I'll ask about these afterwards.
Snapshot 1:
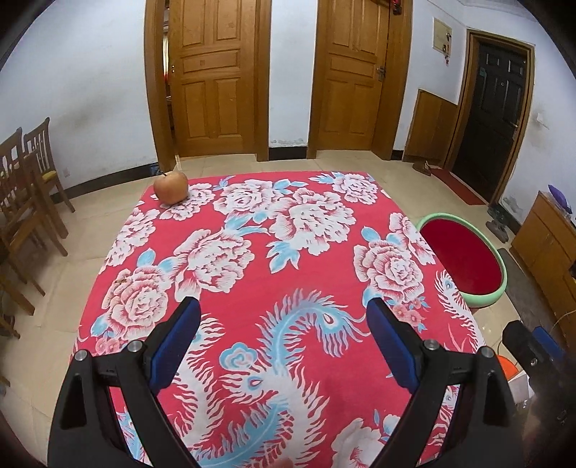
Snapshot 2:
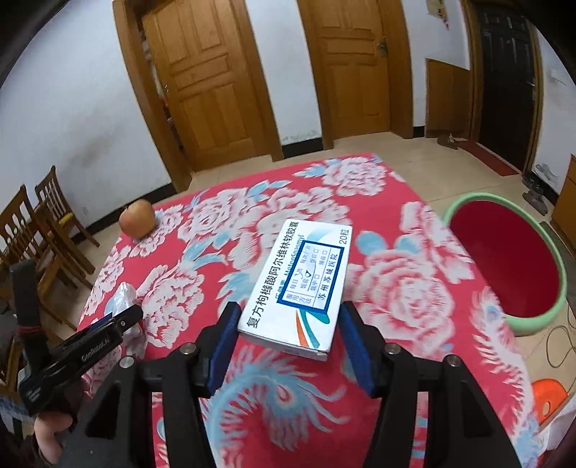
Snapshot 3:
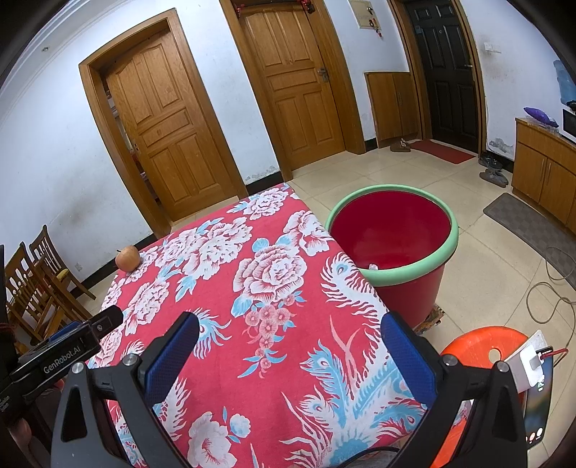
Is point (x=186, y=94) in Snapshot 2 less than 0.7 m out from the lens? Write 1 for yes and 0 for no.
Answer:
0
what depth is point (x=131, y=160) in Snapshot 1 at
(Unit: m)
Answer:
1.523 m
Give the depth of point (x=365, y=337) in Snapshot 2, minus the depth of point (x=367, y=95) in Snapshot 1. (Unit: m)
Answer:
-1.745 m
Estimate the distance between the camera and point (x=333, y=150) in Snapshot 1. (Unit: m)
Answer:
2.173 m
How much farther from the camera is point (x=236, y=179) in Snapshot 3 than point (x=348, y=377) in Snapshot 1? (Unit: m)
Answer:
1.679 m
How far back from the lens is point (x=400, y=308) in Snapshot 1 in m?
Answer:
0.242 m
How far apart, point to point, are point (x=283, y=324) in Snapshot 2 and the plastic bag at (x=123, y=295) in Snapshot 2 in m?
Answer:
0.214 m
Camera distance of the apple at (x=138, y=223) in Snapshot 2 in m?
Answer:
0.308 m
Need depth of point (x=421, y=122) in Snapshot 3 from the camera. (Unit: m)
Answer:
1.988 m
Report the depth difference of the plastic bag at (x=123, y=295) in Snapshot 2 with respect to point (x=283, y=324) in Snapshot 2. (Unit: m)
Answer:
0.096 m
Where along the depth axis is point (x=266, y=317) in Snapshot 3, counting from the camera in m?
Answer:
0.258 m
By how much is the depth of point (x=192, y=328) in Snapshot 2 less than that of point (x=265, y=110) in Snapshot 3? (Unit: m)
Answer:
1.409 m
